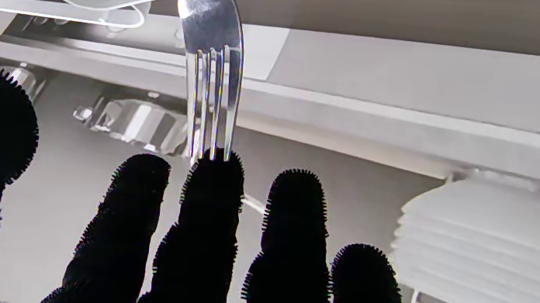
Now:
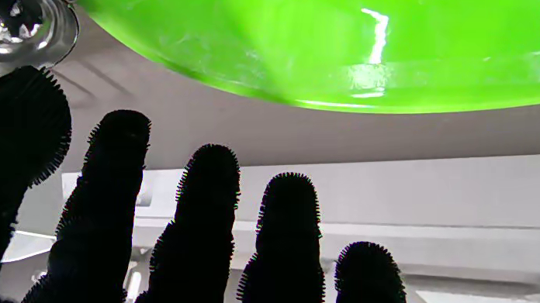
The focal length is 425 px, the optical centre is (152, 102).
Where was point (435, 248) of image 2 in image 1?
out of view
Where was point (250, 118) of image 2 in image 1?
out of view
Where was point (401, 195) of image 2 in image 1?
out of view
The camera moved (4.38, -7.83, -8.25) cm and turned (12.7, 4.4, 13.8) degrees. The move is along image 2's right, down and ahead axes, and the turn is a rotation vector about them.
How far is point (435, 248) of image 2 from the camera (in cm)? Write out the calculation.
In image 1: out of view, so can't triangulate
Estimated depth ≈ 31.8 cm
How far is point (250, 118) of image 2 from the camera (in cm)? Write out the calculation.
In image 1: out of view, so can't triangulate
Estimated depth ≈ 31.8 cm
